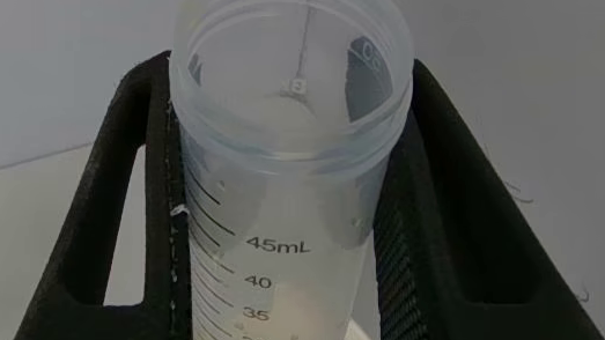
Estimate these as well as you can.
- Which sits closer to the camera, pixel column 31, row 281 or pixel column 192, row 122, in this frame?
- pixel column 192, row 122
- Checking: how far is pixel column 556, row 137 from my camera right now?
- 0.236 m
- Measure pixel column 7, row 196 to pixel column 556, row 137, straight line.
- 0.247 m
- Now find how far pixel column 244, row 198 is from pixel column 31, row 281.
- 0.219 m
